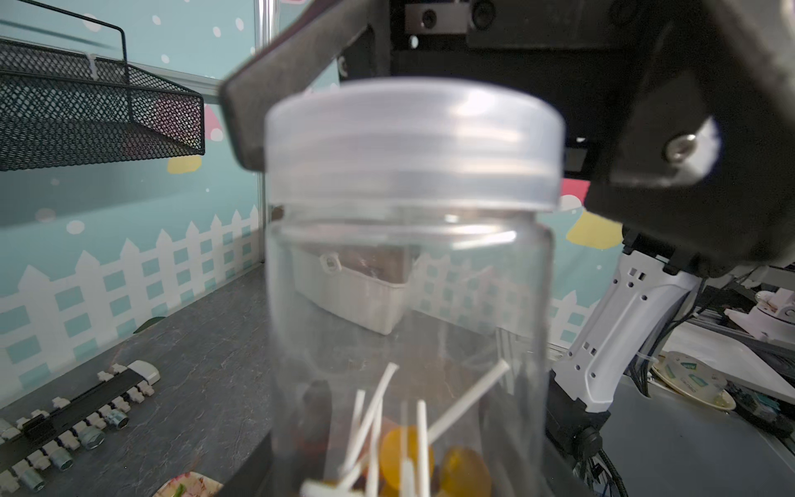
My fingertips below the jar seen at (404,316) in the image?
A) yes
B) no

A) yes

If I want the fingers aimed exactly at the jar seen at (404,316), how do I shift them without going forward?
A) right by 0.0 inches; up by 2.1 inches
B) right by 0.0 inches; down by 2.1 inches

A) right by 0.0 inches; up by 2.1 inches

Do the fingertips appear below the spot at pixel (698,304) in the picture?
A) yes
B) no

A) yes

